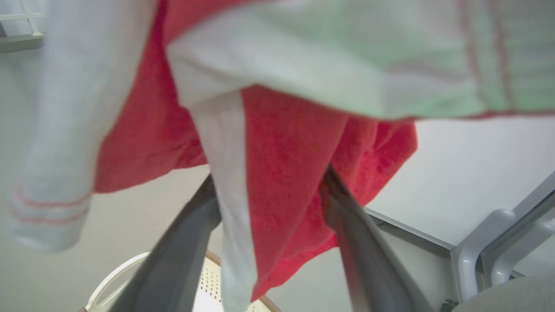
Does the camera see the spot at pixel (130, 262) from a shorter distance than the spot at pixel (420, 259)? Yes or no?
Yes.
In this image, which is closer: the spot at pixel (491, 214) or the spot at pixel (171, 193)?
The spot at pixel (491, 214).
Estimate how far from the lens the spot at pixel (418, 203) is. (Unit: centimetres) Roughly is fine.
52 cm.
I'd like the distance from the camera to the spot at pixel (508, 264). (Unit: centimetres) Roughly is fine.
47 cm.
